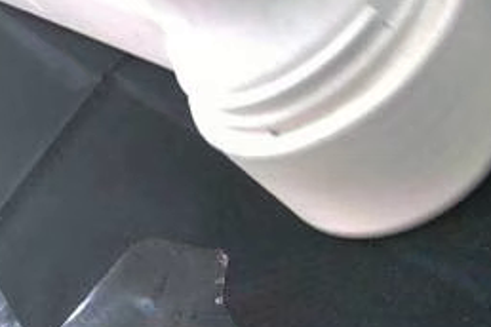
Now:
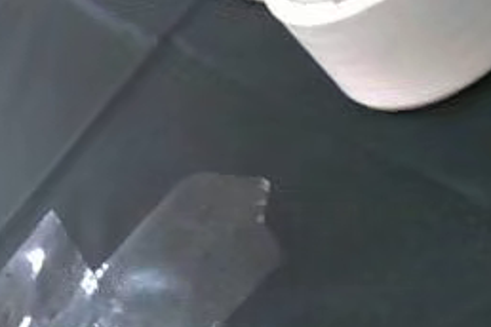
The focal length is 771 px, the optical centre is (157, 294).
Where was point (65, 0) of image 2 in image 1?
[1, 29]
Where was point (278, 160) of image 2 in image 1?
[237, 228]
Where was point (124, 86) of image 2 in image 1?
[65, 130]
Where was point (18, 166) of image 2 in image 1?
out of view
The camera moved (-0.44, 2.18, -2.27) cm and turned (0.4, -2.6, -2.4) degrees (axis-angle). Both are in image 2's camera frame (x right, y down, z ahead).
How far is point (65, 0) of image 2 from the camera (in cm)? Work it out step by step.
In image 1: (1, 29)
Lens distortion: small
Without the rotation = (1, 29) rotated by (-0.4, 2.6, 2.4) degrees = (48, 32)
Disparity in y = 32 − 0 = 32 px
Pixels from centre = 32 − 294 = -262 px
Depth = (focal length × move down − pixels from centre × move ahead) ÷ disparity = (771 × 2.18 − (-262) × (-2.27)) ÷ 32 = (1680.78 − 594.74) ÷ 32 = 1086.04 ÷ 32 = 33.9 cm
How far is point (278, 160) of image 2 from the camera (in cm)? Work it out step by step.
In image 1: (237, 228)
Lens distortion: small
Without the rotation = (237, 228) rotated by (-0.4, 2.6, 2.4) degrees = (275, 237)
Disparity in y = 237 − 160 = 77 px
Pixels from centre = 237 − 294 = -57 px
Depth = (focal length × move down − pixels from centre × move ahead) ÷ disparity = (771 × 2.18 − (-57) × (-2.27)) ÷ 77 = (1680.78 − 129.39) ÷ 77 = 1551.39 ÷ 77 = 20.1 cm
